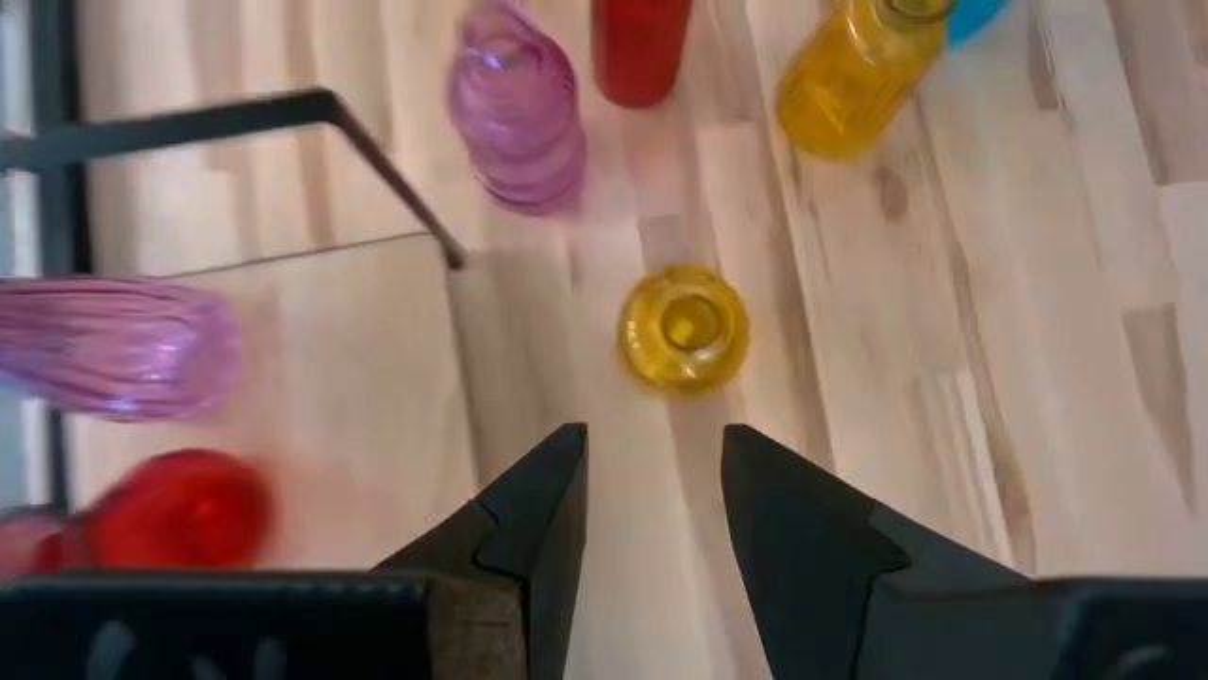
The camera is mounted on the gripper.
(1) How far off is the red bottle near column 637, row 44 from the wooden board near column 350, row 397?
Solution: 226 mm.
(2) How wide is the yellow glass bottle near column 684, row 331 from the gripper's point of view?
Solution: 56 mm.
